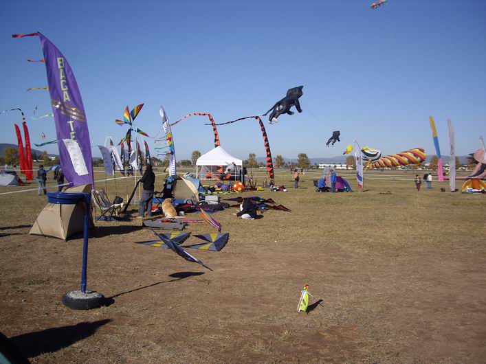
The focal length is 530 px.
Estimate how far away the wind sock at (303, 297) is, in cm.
625.0
